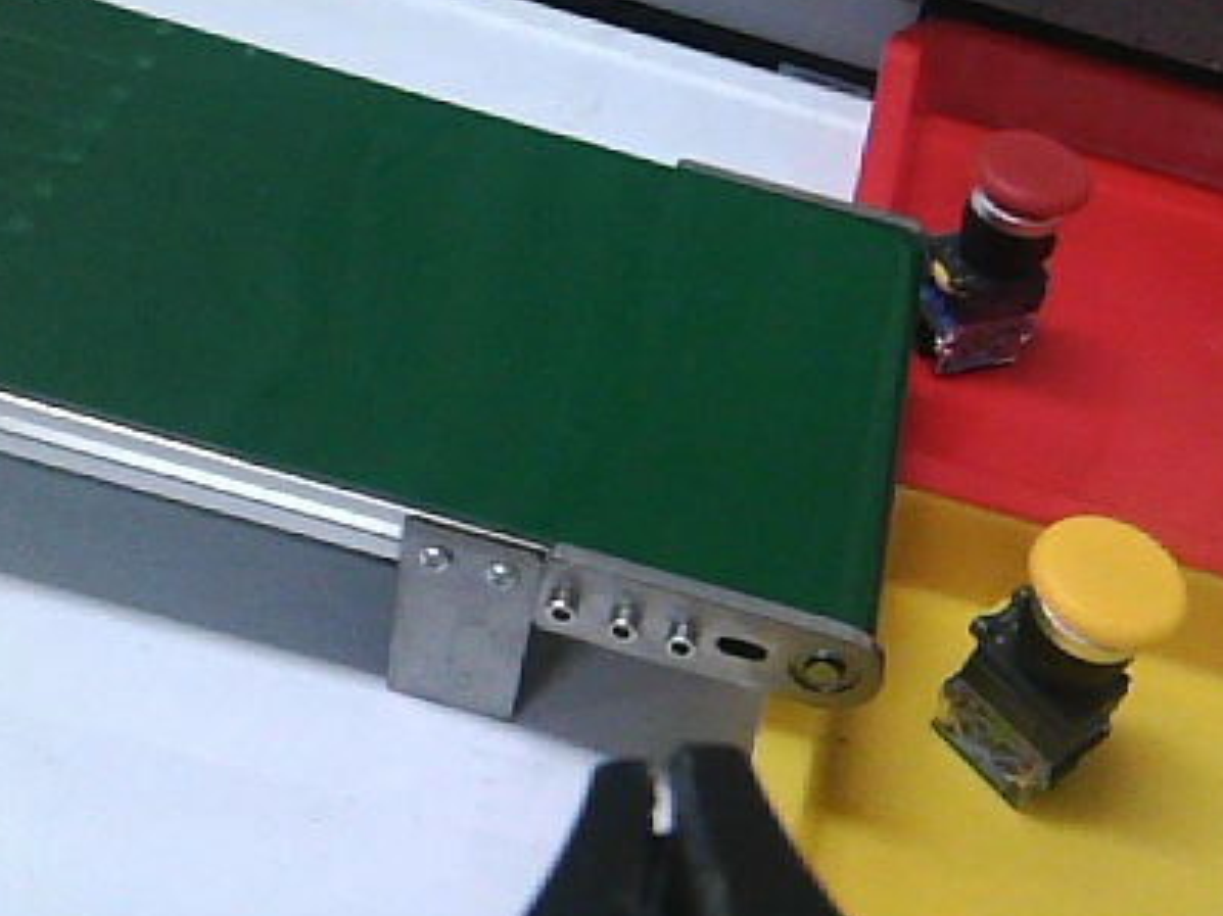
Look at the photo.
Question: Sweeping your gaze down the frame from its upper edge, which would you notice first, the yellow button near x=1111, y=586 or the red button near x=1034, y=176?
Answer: the red button

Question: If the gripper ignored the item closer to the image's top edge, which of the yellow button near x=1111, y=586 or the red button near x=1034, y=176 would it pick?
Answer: the yellow button

